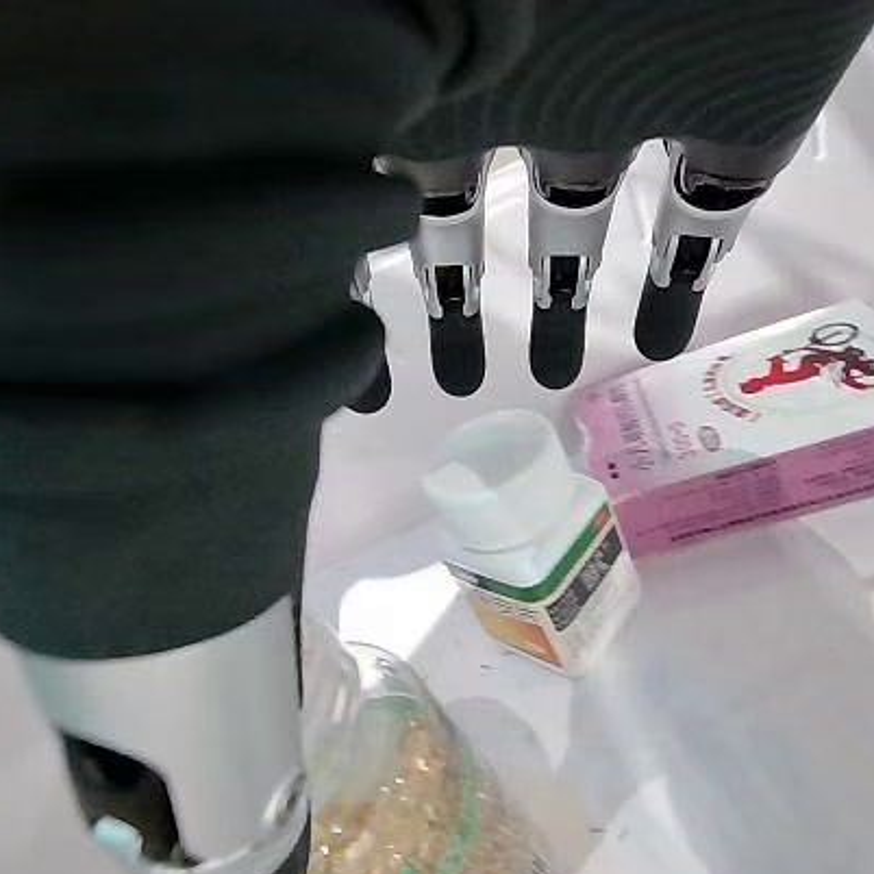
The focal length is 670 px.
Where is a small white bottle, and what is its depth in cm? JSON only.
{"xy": [540, 559], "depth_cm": 16.8}
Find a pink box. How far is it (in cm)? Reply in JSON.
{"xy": [805, 414], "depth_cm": 18.3}
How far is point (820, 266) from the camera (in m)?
0.214
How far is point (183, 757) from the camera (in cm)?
6.4
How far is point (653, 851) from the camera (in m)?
0.150
